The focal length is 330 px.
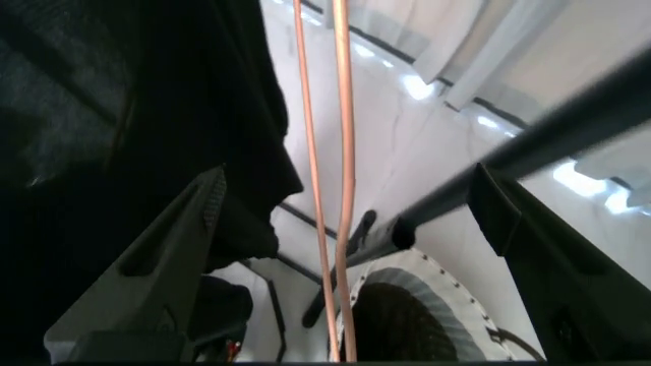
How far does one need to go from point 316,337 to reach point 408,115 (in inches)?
31.16

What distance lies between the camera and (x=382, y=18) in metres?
1.149

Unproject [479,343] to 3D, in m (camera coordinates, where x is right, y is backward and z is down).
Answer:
(0.318, -0.666, 0.321)

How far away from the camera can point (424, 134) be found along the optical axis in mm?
1155

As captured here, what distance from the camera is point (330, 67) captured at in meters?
1.211

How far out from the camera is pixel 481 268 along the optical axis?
1045 mm

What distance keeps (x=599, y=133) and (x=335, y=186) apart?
3.231 ft

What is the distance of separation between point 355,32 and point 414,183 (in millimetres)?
625

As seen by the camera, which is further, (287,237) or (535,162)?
(287,237)

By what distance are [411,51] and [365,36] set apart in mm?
182

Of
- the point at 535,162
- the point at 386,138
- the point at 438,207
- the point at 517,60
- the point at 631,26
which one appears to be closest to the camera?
the point at 535,162

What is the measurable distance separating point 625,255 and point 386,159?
85.9 cm

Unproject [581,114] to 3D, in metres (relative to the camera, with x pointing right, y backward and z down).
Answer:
(0.086, -0.108, -0.024)

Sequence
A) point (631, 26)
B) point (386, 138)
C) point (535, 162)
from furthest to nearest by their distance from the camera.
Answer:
point (386, 138), point (631, 26), point (535, 162)

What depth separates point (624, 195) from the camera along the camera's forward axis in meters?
1.118

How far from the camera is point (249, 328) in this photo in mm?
739

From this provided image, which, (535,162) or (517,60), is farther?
(517,60)

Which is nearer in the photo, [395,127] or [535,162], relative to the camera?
[535,162]

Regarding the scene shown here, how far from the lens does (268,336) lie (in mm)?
740

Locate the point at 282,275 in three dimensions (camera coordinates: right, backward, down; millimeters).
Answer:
(-124, -1006, 273)

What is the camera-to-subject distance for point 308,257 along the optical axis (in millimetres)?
1023

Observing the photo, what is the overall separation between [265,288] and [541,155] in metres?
0.712

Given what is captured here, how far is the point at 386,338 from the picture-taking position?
86.5cm
